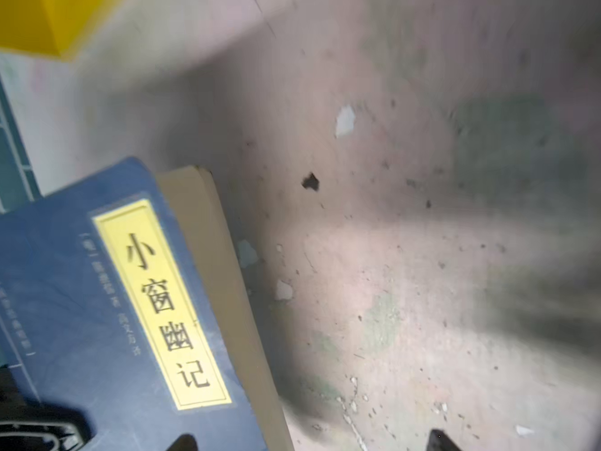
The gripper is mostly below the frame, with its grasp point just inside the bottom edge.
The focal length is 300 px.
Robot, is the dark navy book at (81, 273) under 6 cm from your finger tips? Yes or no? No
